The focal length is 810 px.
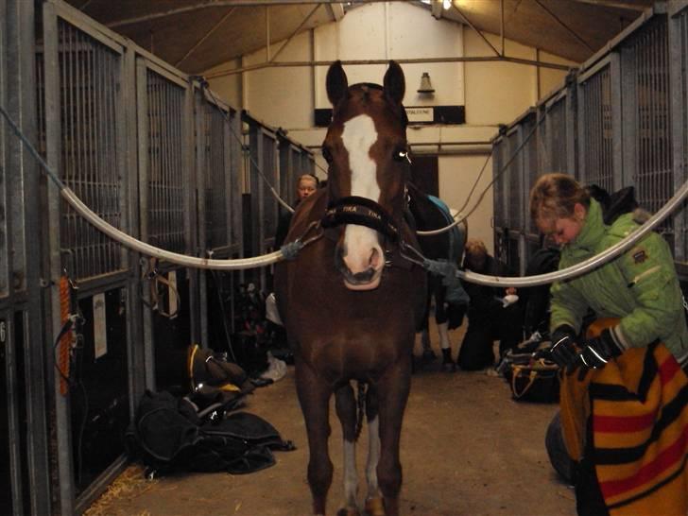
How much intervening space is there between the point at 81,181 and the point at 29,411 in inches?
40.0

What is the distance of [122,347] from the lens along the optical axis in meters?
3.66

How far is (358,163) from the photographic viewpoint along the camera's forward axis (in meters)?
2.31

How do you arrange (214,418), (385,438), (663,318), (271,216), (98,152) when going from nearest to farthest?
(663,318)
(385,438)
(98,152)
(214,418)
(271,216)

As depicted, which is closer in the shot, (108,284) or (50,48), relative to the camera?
(50,48)

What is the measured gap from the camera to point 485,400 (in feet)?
16.8

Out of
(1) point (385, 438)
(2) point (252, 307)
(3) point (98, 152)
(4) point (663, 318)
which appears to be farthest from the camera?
(2) point (252, 307)

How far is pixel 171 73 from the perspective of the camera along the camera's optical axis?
4.57m

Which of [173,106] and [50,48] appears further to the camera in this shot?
[173,106]

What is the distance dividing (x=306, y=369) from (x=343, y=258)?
711mm

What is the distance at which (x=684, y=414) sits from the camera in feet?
8.00

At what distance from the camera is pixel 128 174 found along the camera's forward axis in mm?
3695

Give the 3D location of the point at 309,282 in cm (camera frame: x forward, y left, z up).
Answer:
(267, 11, -8)

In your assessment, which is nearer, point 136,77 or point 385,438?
point 385,438

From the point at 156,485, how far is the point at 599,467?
1950 mm

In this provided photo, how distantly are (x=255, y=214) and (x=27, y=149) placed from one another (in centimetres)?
449

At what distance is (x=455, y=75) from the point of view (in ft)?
43.8

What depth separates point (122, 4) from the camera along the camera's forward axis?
831 centimetres

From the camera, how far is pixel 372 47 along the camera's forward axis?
1348cm

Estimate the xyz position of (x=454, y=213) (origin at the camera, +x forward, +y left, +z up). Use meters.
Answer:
(8.95, -1.22, 0.50)

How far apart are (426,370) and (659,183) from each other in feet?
9.66

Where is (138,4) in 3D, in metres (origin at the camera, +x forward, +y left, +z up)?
(8.55, 2.18, 2.69)

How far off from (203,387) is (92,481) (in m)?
1.04
